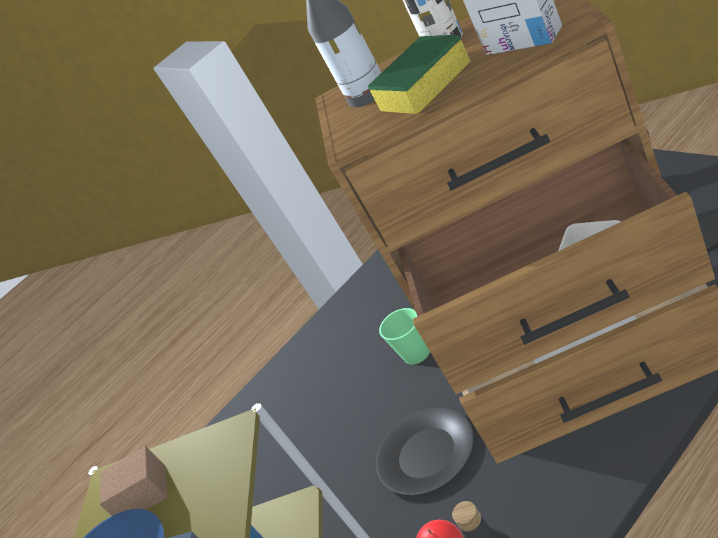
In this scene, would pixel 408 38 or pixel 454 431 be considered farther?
pixel 408 38

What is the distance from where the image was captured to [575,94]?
979 mm

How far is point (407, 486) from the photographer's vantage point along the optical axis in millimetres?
1336

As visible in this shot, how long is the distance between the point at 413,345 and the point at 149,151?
10.195ft

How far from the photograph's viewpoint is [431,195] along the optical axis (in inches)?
40.69

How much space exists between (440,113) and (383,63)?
0.692 feet

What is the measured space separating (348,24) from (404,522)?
0.756 m

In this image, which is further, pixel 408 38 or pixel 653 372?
pixel 408 38

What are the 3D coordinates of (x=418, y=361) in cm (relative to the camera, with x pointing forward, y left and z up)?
(155.0, -11.0, -17.2)

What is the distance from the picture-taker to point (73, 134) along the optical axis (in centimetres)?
432.5

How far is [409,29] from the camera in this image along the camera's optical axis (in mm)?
3515

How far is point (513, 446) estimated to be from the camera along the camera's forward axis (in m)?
1.091

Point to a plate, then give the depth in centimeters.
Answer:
(424, 450), 138.5 centimeters

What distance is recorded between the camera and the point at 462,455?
132.9 cm

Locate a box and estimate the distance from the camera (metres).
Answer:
(133, 483), 1.017 metres

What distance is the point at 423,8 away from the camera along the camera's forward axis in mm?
1055

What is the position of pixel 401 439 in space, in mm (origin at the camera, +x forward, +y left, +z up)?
(1422, -73, -292)

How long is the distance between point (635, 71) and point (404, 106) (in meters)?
2.729

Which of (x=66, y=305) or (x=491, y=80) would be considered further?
(x=66, y=305)
